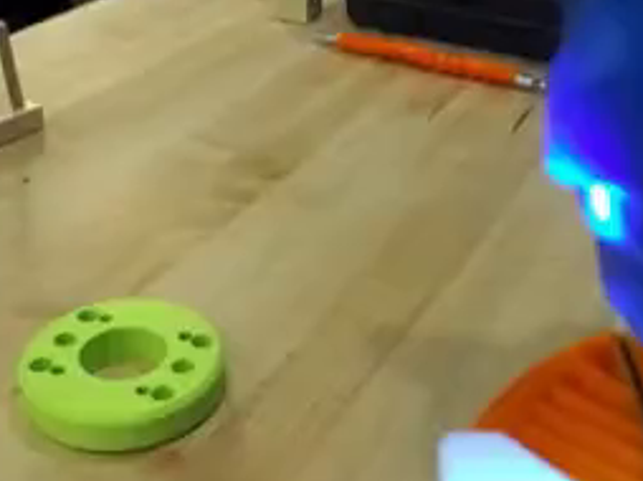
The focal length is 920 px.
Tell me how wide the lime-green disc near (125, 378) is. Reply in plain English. Somewhere near 8.7 centimetres.
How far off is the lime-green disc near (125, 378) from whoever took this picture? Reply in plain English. It's roughly 42.0 centimetres from the lens.
